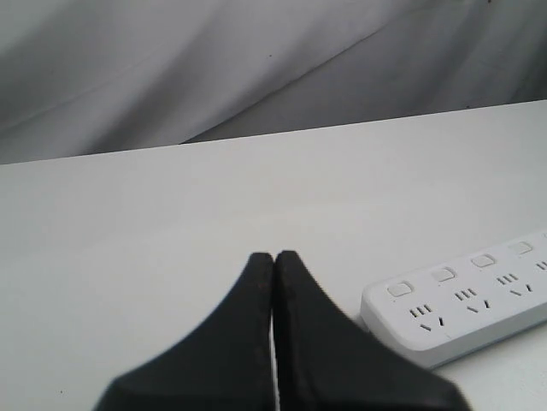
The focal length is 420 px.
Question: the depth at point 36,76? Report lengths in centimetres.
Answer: The distance from the camera to point 36,76 is 81.4cm.

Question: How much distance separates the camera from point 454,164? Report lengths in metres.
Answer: Point 454,164 appears at a camera distance of 0.581m.

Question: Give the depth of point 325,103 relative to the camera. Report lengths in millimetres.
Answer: Point 325,103 is at a depth of 1023mm.

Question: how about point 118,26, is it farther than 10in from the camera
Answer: yes

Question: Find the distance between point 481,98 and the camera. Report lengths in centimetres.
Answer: Point 481,98 sits 109.9cm from the camera.

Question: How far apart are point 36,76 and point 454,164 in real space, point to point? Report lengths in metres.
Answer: A string stretched from point 36,76 to point 454,164 would measure 0.761m.

